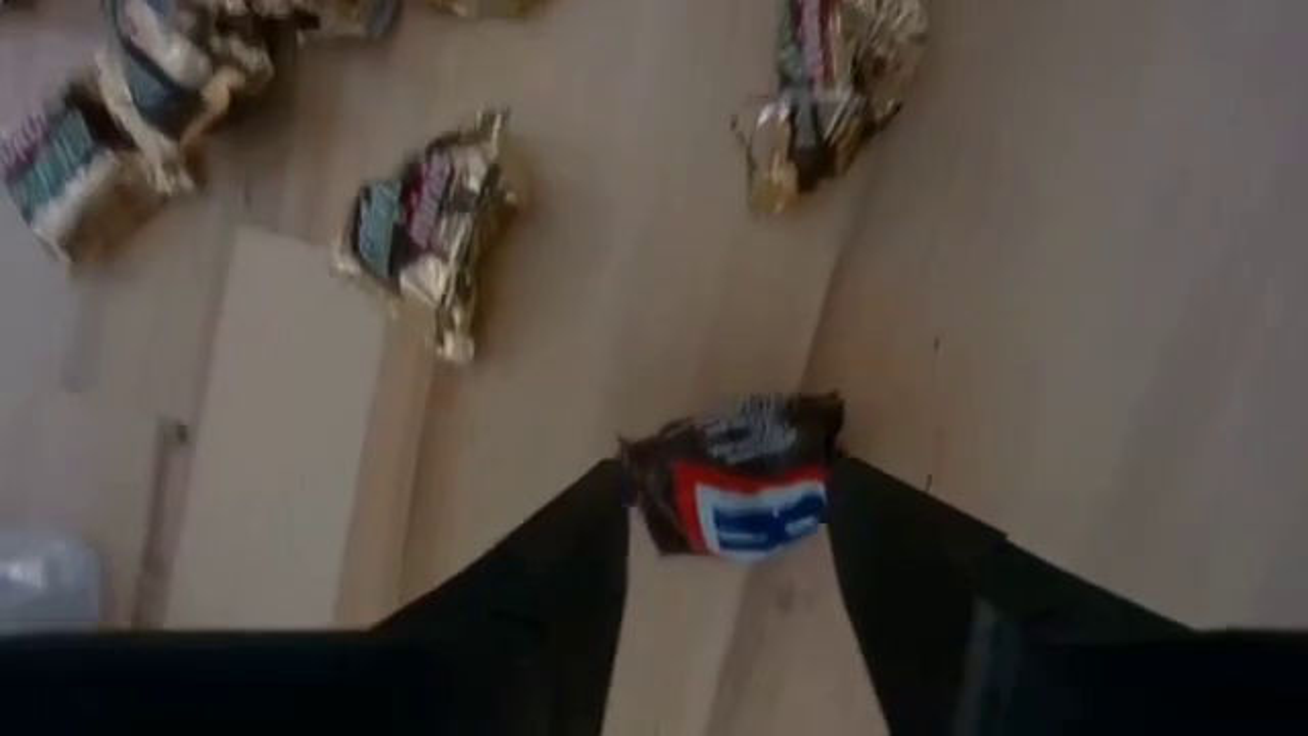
| distance camera to the candy at column 728, row 469 (inches) | 5 |
| grip width for the candy at column 728, row 469 (inches) | 1 |
